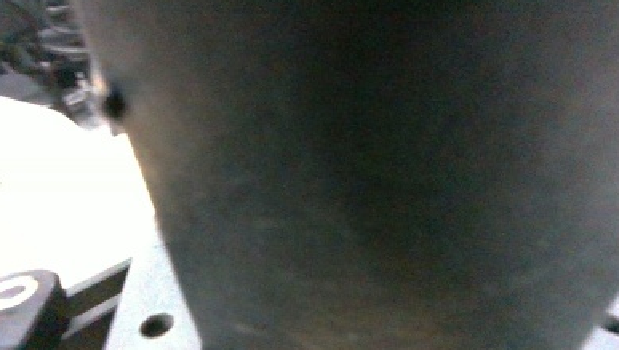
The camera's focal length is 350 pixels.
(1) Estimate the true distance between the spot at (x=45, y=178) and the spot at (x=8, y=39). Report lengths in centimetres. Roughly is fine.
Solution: Roughly 130 cm in a straight line.
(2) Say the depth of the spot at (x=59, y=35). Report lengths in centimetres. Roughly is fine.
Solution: Looks like 152 cm.
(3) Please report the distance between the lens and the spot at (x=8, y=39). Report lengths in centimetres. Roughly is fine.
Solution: About 118 cm.
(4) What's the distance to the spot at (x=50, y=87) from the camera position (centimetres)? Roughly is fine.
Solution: It's 144 cm away.
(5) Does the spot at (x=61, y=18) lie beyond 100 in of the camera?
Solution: no
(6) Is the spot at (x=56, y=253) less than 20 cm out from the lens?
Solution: no
